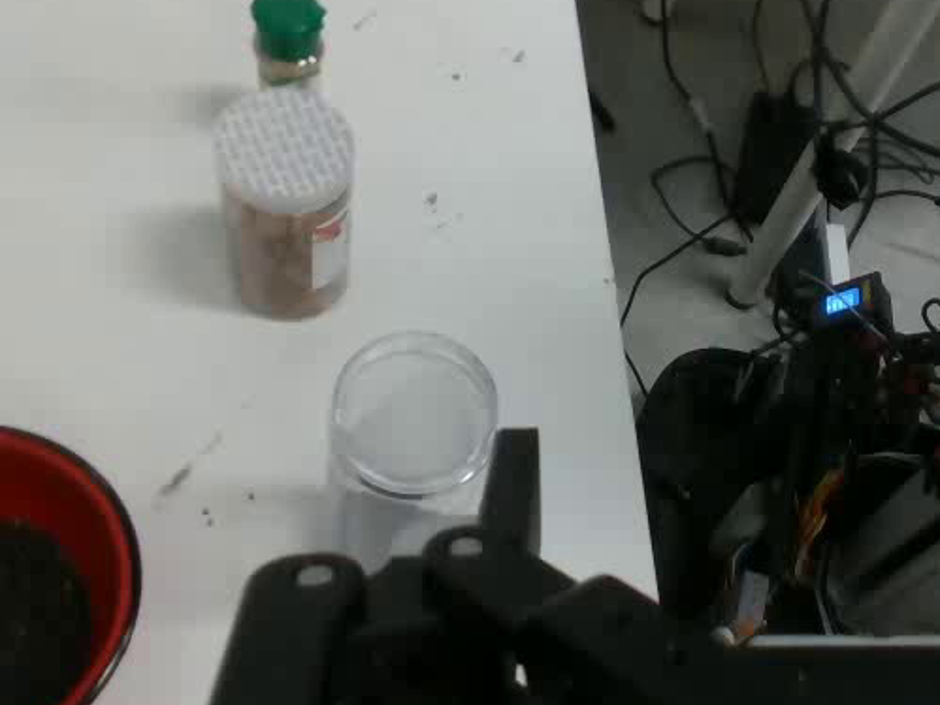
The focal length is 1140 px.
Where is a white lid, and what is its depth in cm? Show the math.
Position in the image: (283, 144)
Edges: (215, 150), (353, 150)
Size in pixels = 353 - 215 = 138 px
True size ≈ 6.2 cm
Depth = focal length · true size / size in pixels = 1140 · 6.2 / 138 = 51.2 cm
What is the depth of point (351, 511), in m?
0.457
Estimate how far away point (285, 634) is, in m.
0.119
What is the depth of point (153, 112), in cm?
67.8
